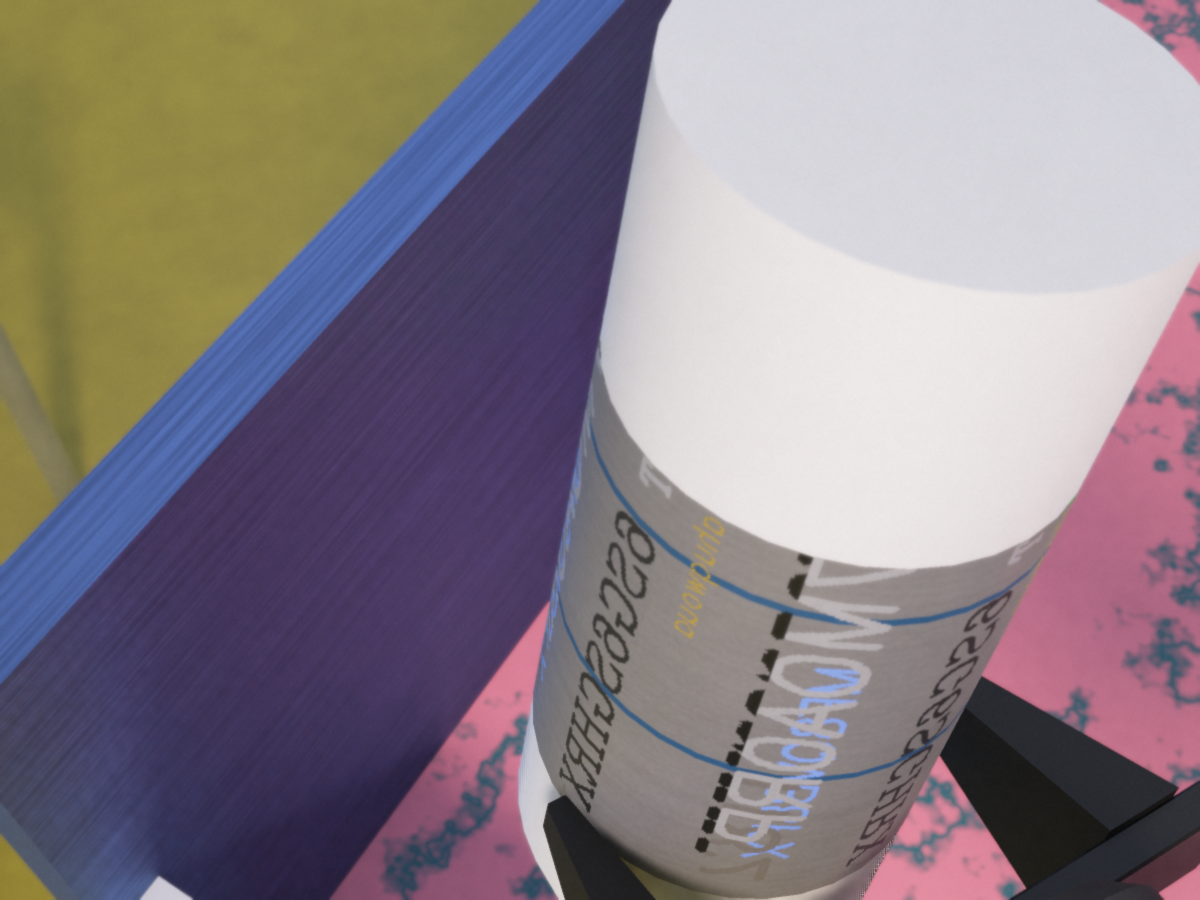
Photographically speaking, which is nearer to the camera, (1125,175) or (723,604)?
(1125,175)

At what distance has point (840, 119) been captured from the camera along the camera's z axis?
0.539ft

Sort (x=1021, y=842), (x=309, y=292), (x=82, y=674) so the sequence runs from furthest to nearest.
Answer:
(x=309, y=292) > (x=82, y=674) > (x=1021, y=842)

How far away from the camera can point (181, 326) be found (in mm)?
1720

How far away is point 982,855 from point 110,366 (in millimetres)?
1281

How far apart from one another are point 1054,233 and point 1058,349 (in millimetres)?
11

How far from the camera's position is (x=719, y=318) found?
164 millimetres

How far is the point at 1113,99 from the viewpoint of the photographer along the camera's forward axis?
173mm

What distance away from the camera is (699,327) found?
0.167 metres

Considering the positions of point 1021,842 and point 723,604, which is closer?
point 723,604

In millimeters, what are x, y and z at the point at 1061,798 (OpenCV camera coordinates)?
(67, 50, 241)

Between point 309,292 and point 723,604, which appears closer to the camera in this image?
point 723,604

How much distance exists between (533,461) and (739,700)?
0.376m

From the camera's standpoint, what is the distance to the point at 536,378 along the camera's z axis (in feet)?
1.769

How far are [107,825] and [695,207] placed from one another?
31.6 centimetres

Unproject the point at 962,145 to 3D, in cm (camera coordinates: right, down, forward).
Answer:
(3.6, -3.0, 16.4)

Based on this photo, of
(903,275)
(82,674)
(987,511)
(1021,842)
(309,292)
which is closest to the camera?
(903,275)

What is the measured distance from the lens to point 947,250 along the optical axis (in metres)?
0.153

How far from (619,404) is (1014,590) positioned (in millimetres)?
52

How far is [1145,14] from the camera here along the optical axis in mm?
848

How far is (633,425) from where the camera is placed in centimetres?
18.6

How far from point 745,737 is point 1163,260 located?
0.080 m

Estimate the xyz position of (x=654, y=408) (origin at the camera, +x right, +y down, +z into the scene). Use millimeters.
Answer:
(6, -4, 180)
